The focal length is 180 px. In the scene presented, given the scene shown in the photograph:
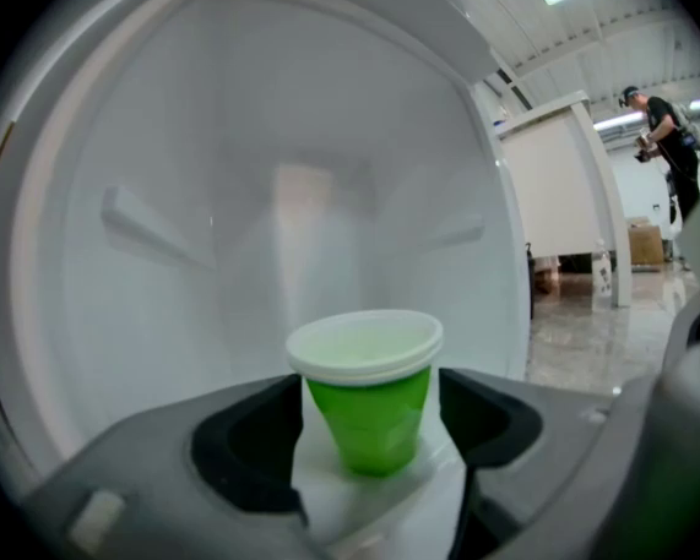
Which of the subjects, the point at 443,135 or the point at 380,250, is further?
the point at 380,250

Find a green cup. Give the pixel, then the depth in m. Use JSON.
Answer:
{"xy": [369, 396], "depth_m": 0.055}

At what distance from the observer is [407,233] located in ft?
0.681

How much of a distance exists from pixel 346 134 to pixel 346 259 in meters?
0.161

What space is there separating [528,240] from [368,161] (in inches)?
31.79

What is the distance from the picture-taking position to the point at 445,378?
0.072 meters

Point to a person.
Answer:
(666, 132)

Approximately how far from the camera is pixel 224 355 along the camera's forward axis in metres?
0.152

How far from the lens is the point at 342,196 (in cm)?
21.9

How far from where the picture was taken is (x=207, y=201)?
149mm

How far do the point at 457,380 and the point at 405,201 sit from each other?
19.7 cm

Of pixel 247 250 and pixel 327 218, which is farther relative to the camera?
pixel 327 218

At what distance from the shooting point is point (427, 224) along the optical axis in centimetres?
18.5

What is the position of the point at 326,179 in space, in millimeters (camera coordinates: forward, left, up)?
(211, 30, 123)

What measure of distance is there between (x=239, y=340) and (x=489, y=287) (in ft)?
0.772

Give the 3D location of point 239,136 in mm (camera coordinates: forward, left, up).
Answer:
(157, 122, 154)

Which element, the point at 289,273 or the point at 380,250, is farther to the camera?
the point at 380,250

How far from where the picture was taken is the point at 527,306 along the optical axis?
124 mm

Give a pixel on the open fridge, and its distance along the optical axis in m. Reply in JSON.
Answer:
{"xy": [272, 194], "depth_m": 0.182}

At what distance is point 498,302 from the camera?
132mm
